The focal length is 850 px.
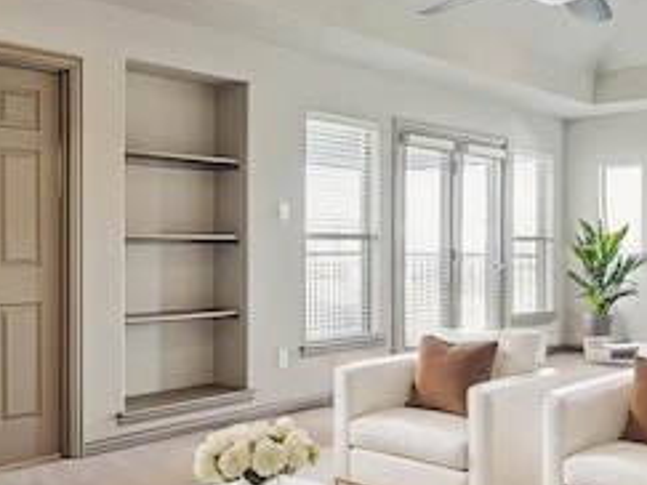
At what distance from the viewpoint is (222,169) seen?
5843 mm

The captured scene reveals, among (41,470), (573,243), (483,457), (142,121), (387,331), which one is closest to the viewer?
(483,457)

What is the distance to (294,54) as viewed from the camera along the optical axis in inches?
235

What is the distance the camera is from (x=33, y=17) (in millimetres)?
4602

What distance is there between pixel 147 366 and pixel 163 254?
73 centimetres

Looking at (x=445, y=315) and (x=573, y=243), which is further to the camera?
(x=573, y=243)

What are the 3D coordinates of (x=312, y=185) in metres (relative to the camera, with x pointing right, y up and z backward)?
(-0.07, 0.41, -6.18)

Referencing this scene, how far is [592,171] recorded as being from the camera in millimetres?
8826

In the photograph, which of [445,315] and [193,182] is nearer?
[193,182]

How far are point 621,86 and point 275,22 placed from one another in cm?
412

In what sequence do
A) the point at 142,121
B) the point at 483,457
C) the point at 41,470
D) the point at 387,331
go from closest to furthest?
1. the point at 483,457
2. the point at 41,470
3. the point at 142,121
4. the point at 387,331

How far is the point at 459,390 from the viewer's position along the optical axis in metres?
3.90

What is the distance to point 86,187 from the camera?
191 inches

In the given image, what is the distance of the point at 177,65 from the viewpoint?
526 centimetres

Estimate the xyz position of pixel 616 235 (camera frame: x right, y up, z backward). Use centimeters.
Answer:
(290, 6, -827)

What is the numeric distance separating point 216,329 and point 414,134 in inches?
92.3

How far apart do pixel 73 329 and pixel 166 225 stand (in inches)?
43.0

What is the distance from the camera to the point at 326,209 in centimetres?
629

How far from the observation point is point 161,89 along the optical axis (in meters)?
5.55

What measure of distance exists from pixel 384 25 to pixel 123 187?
2087mm

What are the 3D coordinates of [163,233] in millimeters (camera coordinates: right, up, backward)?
(-1030, 58, -5591)

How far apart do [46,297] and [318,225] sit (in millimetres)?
2112

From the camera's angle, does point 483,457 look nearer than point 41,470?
Yes
